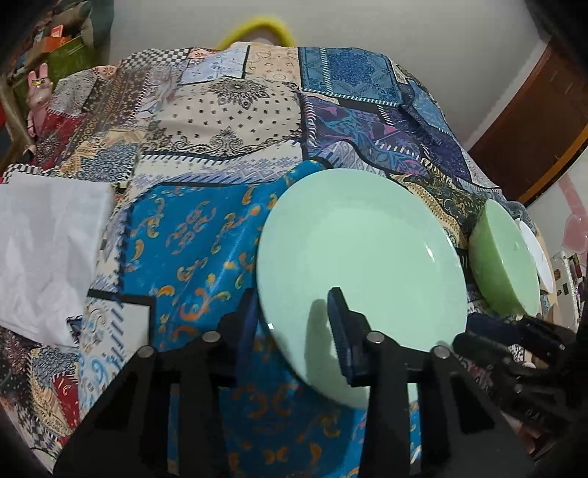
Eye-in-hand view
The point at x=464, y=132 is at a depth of 159.6 cm.
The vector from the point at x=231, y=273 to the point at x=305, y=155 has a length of 17.2 cm.
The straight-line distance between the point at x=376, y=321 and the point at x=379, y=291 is 2.2 cm.
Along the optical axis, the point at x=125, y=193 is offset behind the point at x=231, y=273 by 10.4 cm.
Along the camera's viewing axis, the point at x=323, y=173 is 16.7 cm out.
